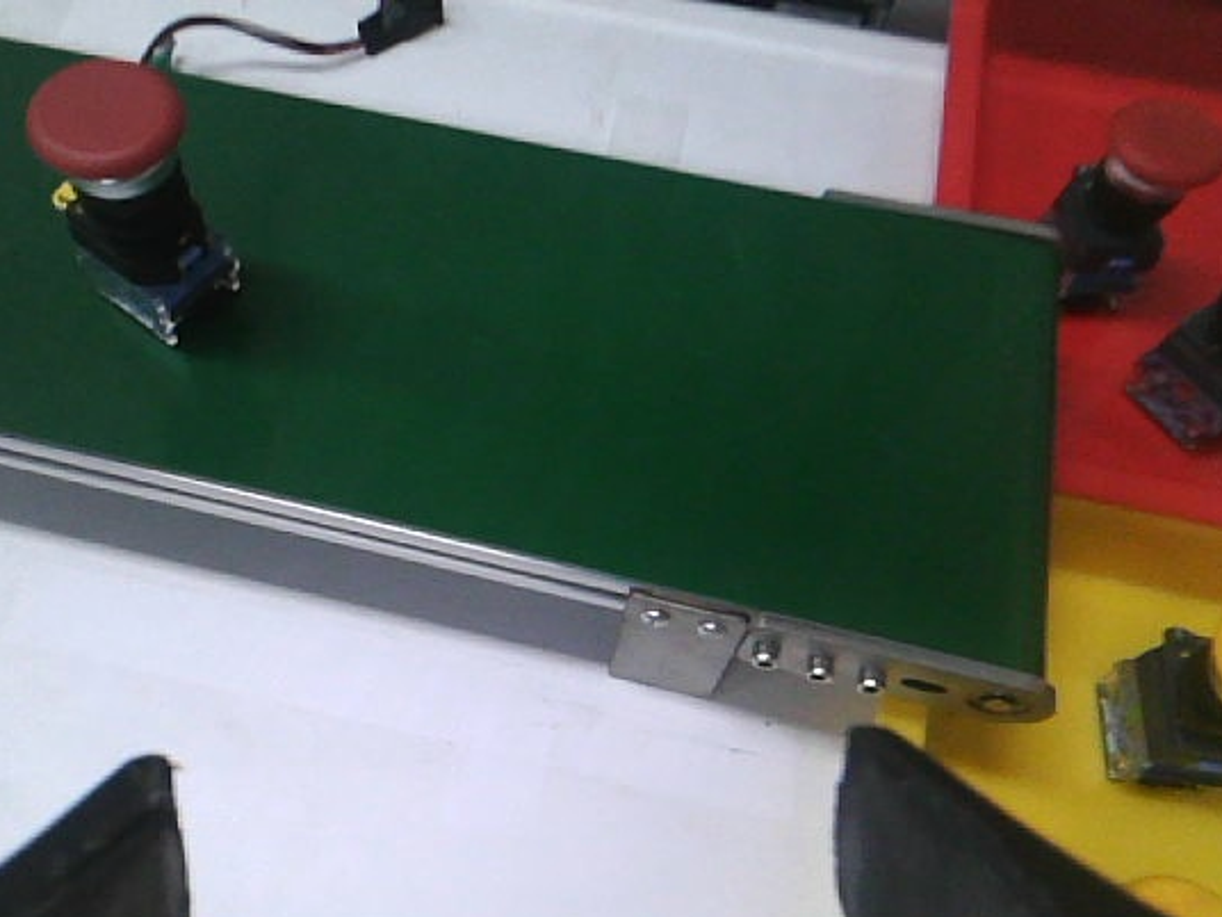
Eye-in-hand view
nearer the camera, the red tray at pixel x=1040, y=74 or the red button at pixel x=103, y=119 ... the red button
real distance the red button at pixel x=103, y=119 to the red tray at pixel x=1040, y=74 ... 0.399 metres
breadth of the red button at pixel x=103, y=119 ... 0.037 metres
